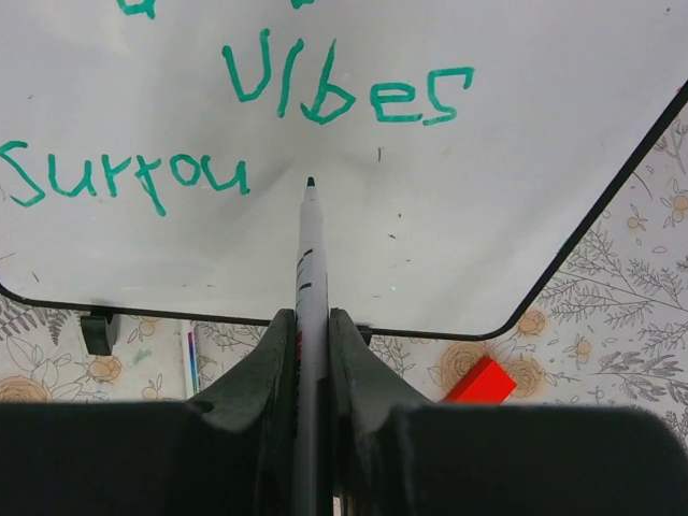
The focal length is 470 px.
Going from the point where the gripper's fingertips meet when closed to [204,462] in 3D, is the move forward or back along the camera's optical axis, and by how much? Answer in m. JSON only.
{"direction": "back", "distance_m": 0.106}

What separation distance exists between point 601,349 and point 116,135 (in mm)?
343

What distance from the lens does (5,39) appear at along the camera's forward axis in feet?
0.487

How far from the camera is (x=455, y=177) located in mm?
203

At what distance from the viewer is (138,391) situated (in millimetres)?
283

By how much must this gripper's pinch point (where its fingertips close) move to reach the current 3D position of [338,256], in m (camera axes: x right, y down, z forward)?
(0.007, -0.021, 0.086)

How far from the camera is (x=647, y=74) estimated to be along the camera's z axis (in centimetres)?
17.4

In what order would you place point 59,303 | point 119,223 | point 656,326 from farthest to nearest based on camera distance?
point 656,326
point 59,303
point 119,223

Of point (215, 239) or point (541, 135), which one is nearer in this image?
point (541, 135)

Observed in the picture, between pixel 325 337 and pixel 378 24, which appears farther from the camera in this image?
pixel 378 24

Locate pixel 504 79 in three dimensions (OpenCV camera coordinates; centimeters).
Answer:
(5.8, -6.4, 17.1)

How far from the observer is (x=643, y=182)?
0.351 metres

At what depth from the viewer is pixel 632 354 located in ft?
1.151

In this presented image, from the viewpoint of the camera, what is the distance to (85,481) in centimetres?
2.9

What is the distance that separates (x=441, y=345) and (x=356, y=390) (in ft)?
0.819

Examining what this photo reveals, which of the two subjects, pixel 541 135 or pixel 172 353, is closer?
pixel 541 135

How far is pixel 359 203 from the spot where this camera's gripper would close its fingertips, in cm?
7.8

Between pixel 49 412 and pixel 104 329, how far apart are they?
246 millimetres

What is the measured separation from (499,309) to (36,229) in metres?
0.247

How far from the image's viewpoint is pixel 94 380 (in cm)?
27.8

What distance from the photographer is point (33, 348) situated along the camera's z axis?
10.66 inches

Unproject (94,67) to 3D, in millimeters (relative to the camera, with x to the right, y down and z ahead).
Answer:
(-88, -67, 157)

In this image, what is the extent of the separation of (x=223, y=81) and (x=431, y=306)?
16.8 centimetres

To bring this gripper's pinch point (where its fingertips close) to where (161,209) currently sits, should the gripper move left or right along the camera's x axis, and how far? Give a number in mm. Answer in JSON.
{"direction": "left", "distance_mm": 73}

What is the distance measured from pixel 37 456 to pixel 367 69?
160 millimetres

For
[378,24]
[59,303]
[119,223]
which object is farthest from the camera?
[59,303]

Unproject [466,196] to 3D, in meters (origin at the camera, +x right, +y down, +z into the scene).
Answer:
(0.054, -0.027, 0.210)
